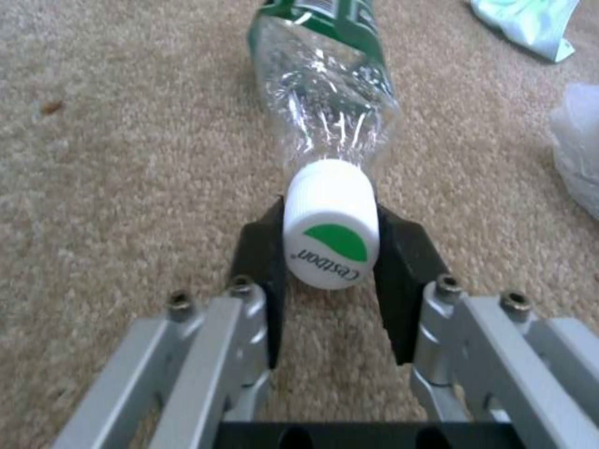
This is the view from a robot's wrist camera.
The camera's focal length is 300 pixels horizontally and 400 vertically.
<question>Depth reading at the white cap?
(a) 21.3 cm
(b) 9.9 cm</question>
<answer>(b)</answer>
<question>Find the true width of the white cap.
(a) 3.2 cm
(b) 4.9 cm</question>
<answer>(a)</answer>
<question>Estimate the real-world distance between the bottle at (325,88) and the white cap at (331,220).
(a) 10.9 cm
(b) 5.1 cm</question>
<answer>(b)</answer>
